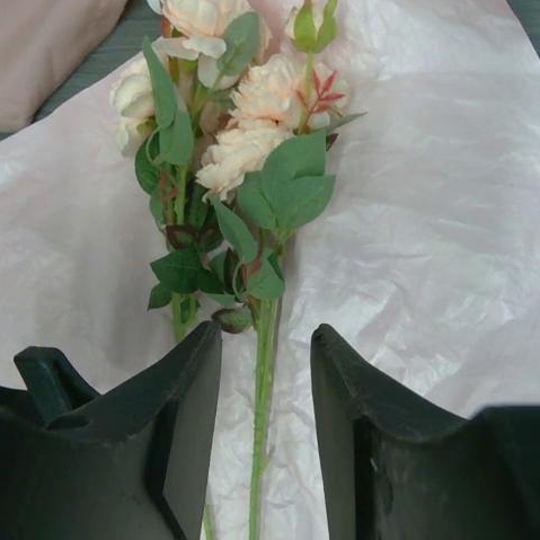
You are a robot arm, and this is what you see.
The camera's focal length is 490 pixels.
the bloom at pixel (247, 142) longest visible dimension = 5.4 centimetres
line length the bloom at pixel (247, 142) to the bouquet at pixel (233, 116) = 2.7 centimetres
estimated width of the bloom at pixel (247, 142) = 3.1 centimetres
